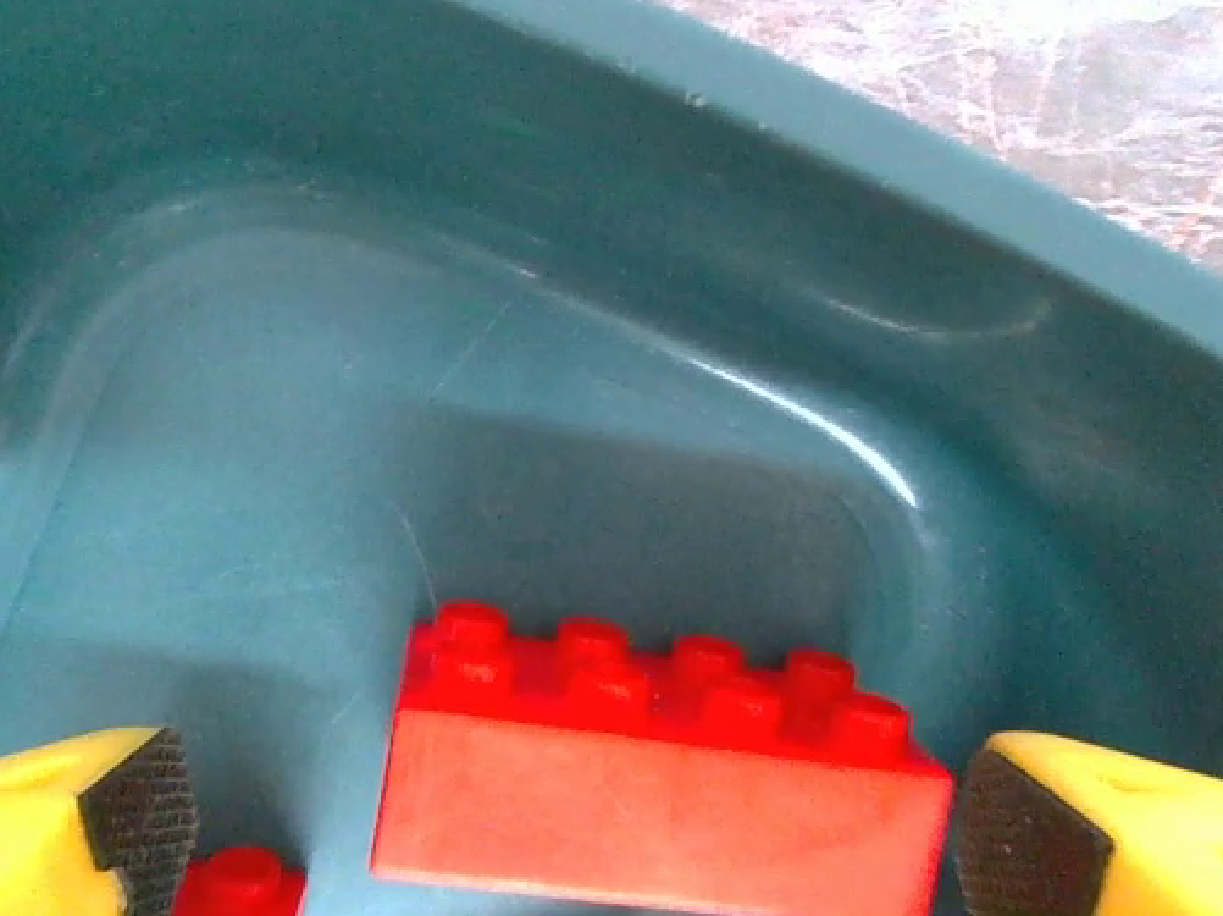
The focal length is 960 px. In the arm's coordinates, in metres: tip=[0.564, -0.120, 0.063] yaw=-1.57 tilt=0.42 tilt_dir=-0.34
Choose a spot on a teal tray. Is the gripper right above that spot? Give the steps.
Teal tray: at (821, 152)
Going straight down, the gripper lands at: (567, 746)
Offset right in the picture ≈ 0.015 m
Offset up in the picture ≈ 0.055 m
Picture right, in the arm's axes = (cos(yaw), sin(yaw)) = (cos(-1.57), sin(-1.57)) = (0.001, -1.000)
Picture up, in the arm's axes = (-sin(yaw), cos(yaw)) = (1.000, 0.001)
Move = offset right * picture right + offset up * picture up = 0.015 * (0.001, -1.000) + 0.055 * (1.000, 0.001) = (0.055, -0.015) m
Goal = tip + move = (0.564, -0.120) + (0.055, -0.015) = (0.619, -0.135) m
Distance to move = sqrt(0.055^2 + (-0.015)^2) = 0.057 m
Lined up (within 0.02 m)? 0.057 >= 0.02, so no
